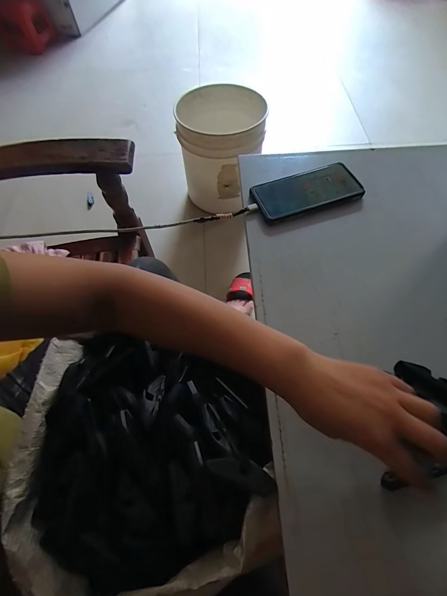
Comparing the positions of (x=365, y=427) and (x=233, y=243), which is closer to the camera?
(x=365, y=427)

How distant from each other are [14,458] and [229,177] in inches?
39.27

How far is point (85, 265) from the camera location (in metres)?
0.264

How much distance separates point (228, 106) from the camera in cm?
116.5

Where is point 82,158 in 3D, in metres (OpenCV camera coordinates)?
(-0.284, -0.281, 0.613)

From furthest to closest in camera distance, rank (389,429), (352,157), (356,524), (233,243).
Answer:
(233,243) → (352,157) → (356,524) → (389,429)

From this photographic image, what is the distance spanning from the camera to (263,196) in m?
0.467

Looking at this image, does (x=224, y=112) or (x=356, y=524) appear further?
(x=224, y=112)

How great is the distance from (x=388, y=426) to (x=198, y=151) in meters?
1.008

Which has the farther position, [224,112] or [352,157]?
[224,112]

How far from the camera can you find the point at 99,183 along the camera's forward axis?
2.166 feet

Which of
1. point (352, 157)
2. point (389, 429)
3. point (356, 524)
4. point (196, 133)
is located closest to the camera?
point (389, 429)

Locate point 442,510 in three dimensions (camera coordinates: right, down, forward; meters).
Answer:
(0.208, 0.202, 0.289)

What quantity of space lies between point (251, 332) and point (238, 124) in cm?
123.6

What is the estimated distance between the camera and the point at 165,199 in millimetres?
1629

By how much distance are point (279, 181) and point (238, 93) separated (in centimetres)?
85.3

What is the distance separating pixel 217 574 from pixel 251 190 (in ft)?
1.565

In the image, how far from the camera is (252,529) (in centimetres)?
30.3

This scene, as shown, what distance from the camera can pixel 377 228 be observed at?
1.540 ft

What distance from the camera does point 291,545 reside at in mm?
289

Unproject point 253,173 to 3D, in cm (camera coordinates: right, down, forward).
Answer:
(5.1, -21.2, 51.6)

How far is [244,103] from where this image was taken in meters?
1.164

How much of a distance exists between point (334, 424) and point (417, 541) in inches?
5.71
